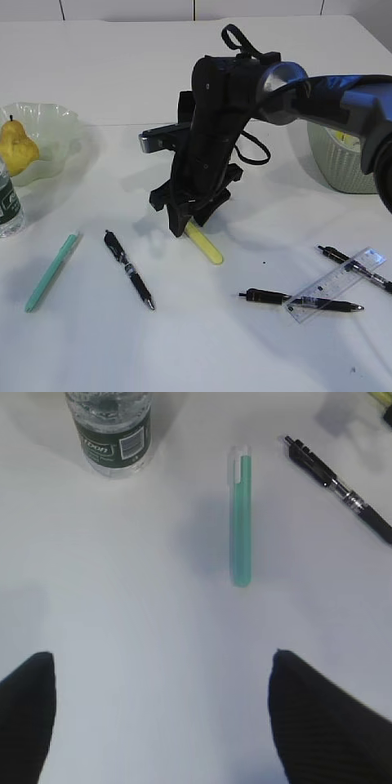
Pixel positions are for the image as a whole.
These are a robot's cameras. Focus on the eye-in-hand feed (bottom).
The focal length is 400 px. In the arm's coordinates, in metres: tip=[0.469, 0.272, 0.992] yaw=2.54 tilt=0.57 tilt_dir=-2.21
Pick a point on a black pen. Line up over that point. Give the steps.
Black pen: pixel (346, 493)
Going straight down, the gripper lands at: (153, 664)
Gap right in the picture: about 0.169 m
Gap up in the picture: about 0.149 m
Picture right, in the arm's axes = (cos(yaw), sin(yaw)) = (cos(2.54), sin(2.54)) = (-0.824, 0.566)
Picture up, in the arm's axes = (-sin(yaw), cos(yaw)) = (-0.566, -0.824)
Move = gap right * picture right + gap up * picture up = 0.169 * (-0.824, 0.566) + 0.149 * (-0.566, -0.824) = (-0.224, -0.027) m
Target = tip + move = (0.469, 0.272) + (-0.224, -0.027) = (0.245, 0.245) m
Length of the move = sqrt((-0.224)^2 + (-0.027)^2) = 0.226 m
Lined up already (within 0.02 m)? 0.226 >= 0.02, so no
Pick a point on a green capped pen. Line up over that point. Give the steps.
Green capped pen: pixel (241, 514)
Going straight down, the gripper lands at: (153, 664)
Gap right in the picture: about 0.076 m
Gap up in the picture: about 0.128 m
Picture right, in the arm's axes = (cos(yaw), sin(yaw)) = (cos(2.54), sin(2.54)) = (-0.824, 0.566)
Picture up, in the arm's axes = (-sin(yaw), cos(yaw)) = (-0.566, -0.824)
Move = gap right * picture right + gap up * picture up = 0.076 * (-0.824, 0.566) + 0.128 * (-0.566, -0.824) = (-0.135, -0.062) m
Target = tip + move = (0.469, 0.272) + (-0.135, -0.062) = (0.334, 0.210) m
Length of the move = sqrt((-0.135)^2 + (-0.062)^2) = 0.149 m
Lined up already (within 0.02 m)? 0.149 >= 0.02, so no
